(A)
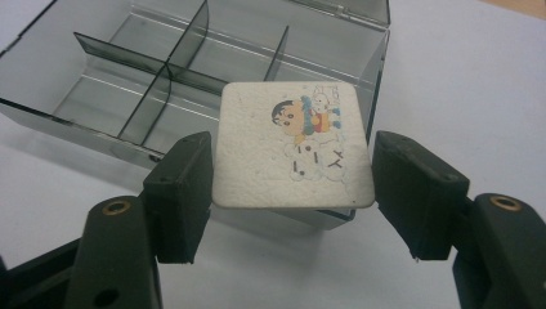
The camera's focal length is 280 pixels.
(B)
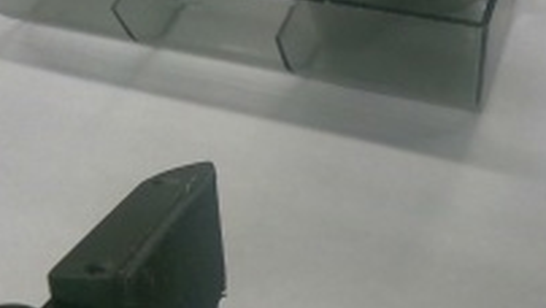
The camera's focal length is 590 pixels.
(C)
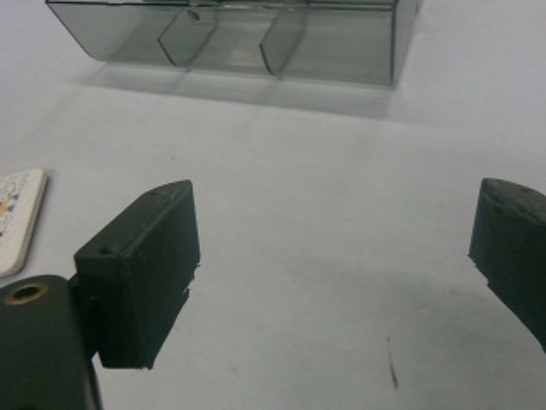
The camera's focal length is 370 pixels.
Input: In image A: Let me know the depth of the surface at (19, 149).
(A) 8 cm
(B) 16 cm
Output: (B) 16 cm
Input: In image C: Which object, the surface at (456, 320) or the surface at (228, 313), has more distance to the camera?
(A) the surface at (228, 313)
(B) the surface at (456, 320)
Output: (A) the surface at (228, 313)
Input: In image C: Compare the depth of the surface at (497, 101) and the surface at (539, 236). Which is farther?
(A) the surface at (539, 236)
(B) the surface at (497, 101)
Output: (B) the surface at (497, 101)
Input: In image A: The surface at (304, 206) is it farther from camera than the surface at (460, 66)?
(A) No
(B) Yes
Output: (A) No
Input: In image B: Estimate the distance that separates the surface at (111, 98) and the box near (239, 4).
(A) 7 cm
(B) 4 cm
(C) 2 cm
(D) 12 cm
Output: (A) 7 cm
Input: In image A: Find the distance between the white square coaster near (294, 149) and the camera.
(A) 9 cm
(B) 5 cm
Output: (A) 9 cm
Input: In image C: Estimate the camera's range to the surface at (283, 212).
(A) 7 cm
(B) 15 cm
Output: (B) 15 cm
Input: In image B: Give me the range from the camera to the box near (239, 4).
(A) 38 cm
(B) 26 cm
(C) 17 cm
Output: (C) 17 cm
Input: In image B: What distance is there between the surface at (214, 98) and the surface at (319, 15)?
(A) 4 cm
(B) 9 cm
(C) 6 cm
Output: (C) 6 cm
